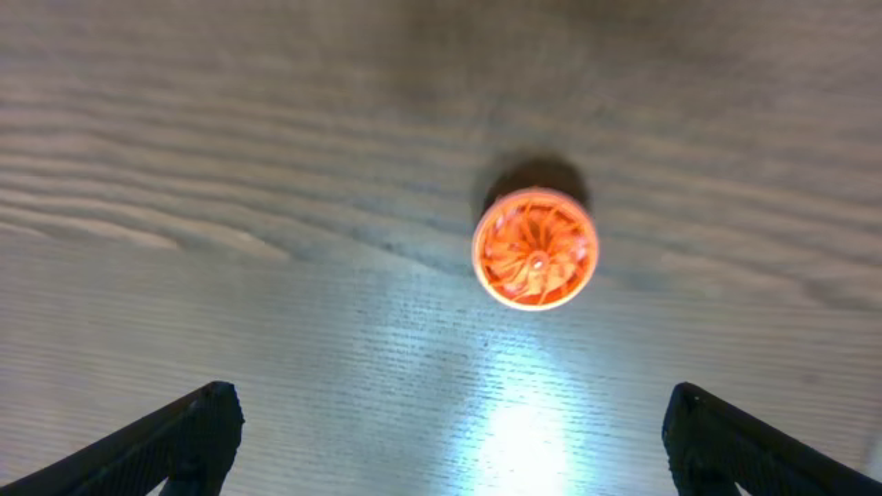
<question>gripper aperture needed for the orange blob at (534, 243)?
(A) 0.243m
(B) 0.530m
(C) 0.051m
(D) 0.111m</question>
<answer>C</answer>
